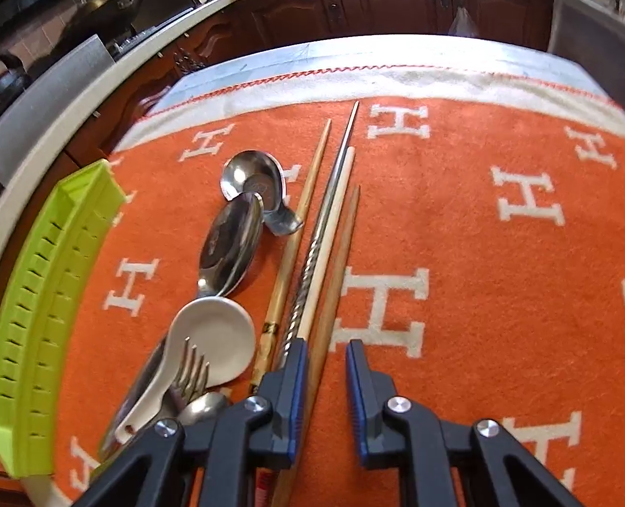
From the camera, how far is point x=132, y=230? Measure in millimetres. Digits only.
219
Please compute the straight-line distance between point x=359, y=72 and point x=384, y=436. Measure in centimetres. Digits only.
30.7
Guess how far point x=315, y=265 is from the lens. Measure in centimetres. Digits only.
15.0
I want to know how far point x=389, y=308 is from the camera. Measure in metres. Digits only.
0.133
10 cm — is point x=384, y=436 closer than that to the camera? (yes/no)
Yes.
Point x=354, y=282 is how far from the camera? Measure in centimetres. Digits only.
14.4
